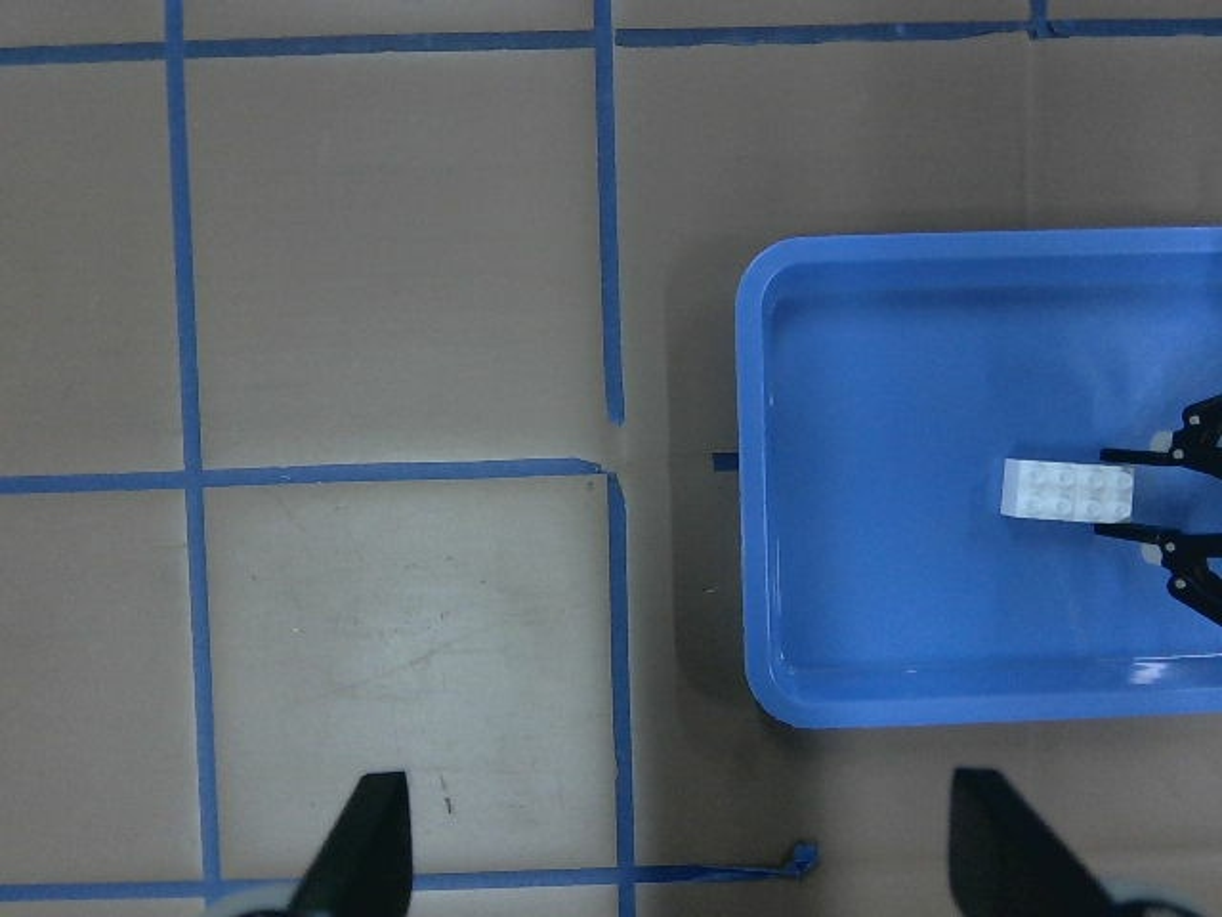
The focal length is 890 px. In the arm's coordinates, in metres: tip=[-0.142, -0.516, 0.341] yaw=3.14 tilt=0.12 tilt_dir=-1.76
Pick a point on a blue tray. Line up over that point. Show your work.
Blue tray: pixel (905, 362)
Where the gripper would land: (630, 563)
Gap right in the image ~ 0.160 m
Gap up in the image ~ 0.111 m
Image right, in the arm's axes = (cos(yaw), sin(yaw)) = (cos(3.14), sin(3.14)) = (-1.000, 0.002)
Image up, in the arm's axes = (-sin(yaw), cos(yaw)) = (-0.002, -1.000)
Move = gap right * image right + gap up * image up = 0.160 * (-1.000, 0.002) + 0.111 * (-0.002, -1.000) = (-0.160, -0.111) m
New position = tip + move = (-0.142, -0.516) + (-0.160, -0.111) = (-0.302, -0.627) m
Distance to move = sqrt((-0.160)**2 + (-0.111)**2) = 0.195 m
Lined up to begin with (within 0.02 m)? 0.195 >= 0.02, so no
